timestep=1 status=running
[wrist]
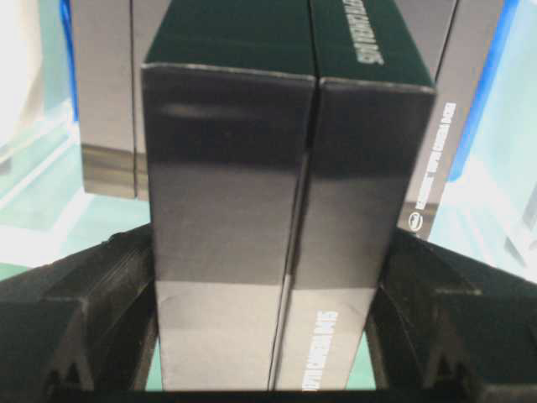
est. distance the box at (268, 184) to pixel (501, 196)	25.9 centimetres
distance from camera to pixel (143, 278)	12.1 centimetres
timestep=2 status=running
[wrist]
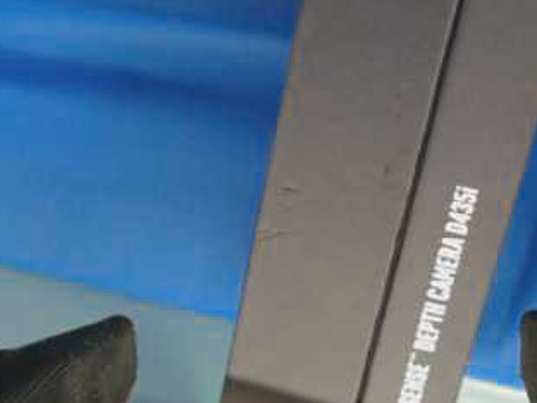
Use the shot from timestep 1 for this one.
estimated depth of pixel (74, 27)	27.0 centimetres
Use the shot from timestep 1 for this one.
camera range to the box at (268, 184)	10.6 centimetres
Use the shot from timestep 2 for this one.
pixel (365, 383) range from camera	24.3 centimetres
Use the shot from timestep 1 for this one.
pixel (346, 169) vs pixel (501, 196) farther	pixel (501, 196)
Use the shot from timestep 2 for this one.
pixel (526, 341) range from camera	14.6 centimetres
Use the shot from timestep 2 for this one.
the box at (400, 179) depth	22.9 centimetres
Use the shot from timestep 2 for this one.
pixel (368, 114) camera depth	22.7 centimetres
